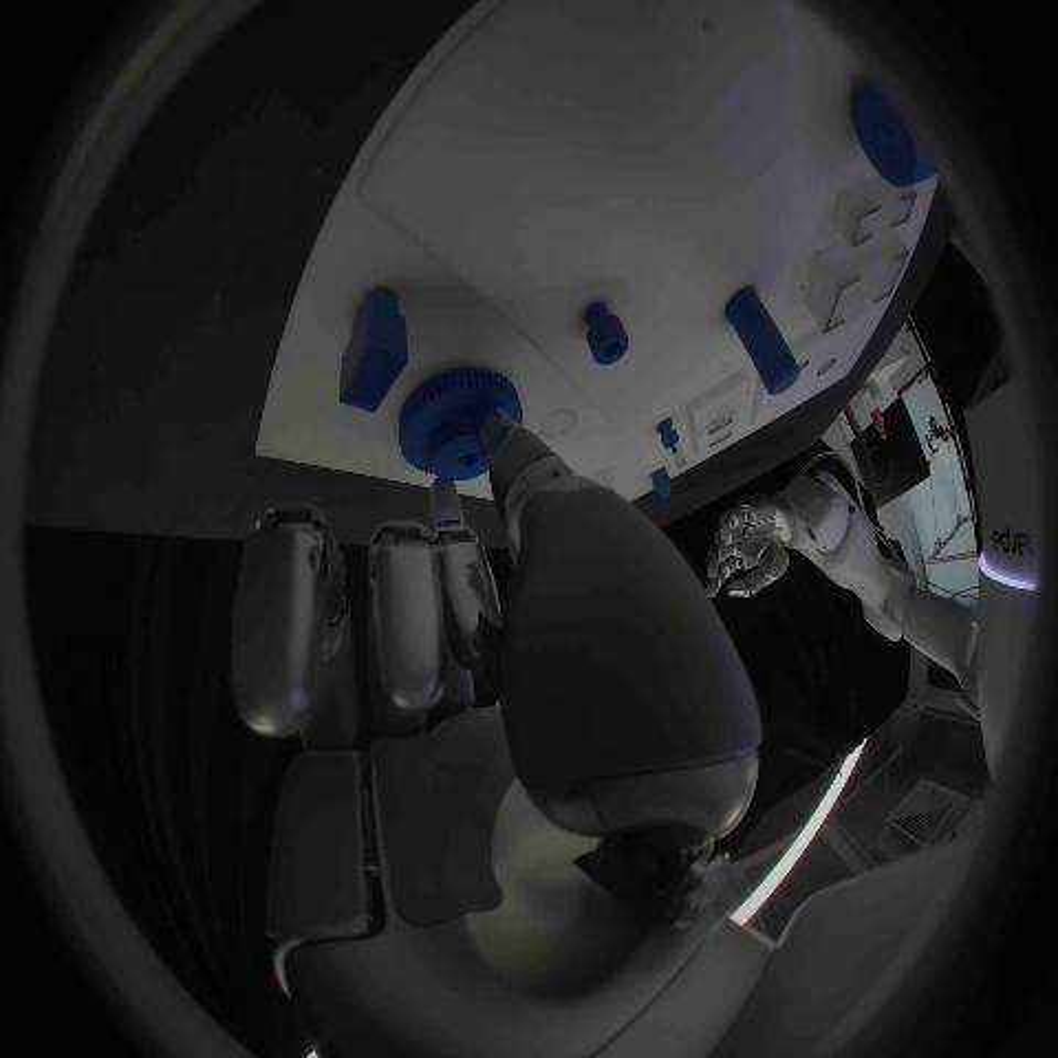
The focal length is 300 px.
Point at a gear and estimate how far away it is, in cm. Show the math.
Position in the image: (441, 419)
Opposite edges: (421, 469), (492, 371)
Size in the image = sqrt((492 - 421)^2 + (469 - 371)^2) = 121 px
Physical size: about 5.4 cm
Distance = focal length * physical size / size in the image = 300 * 5.4 / 121 = 13.4 cm
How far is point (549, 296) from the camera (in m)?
0.086
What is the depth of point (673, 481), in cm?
38.2
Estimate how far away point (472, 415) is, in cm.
13.1
